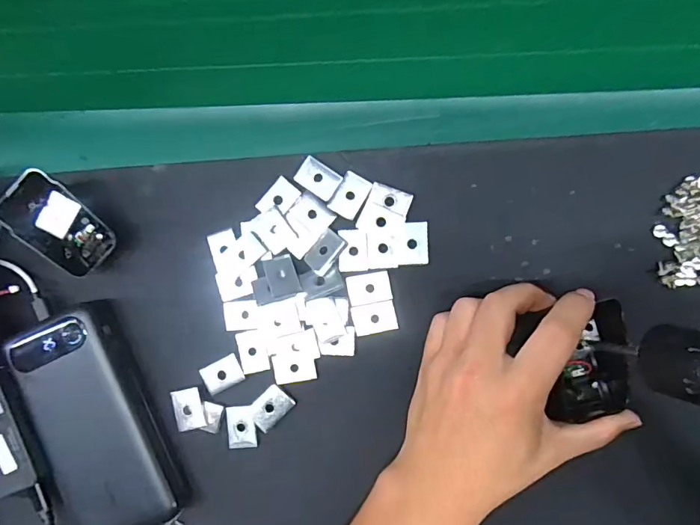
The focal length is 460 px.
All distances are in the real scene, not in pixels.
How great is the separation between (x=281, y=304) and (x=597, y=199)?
21.6 cm

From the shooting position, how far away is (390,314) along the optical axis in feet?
1.001

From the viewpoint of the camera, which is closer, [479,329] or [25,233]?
[479,329]

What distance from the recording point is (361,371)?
0.306 metres

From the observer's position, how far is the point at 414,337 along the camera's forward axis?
30.1cm

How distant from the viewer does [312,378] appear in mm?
310

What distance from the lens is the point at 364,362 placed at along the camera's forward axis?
306 mm

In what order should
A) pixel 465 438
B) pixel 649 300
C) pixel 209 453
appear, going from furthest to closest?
pixel 209 453 > pixel 649 300 > pixel 465 438

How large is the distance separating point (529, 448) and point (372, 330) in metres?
0.114

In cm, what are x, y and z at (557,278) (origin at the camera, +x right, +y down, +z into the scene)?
(13.3, 1.0, 29.7)

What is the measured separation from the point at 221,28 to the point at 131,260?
0.627ft

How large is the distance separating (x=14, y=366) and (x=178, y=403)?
0.113 metres

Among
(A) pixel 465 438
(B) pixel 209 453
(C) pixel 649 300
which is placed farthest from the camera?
(B) pixel 209 453

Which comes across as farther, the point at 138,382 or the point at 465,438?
the point at 138,382

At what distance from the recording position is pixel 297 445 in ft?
1.026

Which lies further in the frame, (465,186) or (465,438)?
(465,186)

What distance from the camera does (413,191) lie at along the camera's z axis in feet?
0.994

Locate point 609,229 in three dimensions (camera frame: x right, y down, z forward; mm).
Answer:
(166, -21, 296)

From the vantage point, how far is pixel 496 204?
0.303m

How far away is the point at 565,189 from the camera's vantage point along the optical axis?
29.8 centimetres

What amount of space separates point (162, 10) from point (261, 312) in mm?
252

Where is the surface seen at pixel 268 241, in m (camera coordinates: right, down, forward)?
(-0.055, -0.014, 0.312)

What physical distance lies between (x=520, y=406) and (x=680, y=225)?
162 millimetres
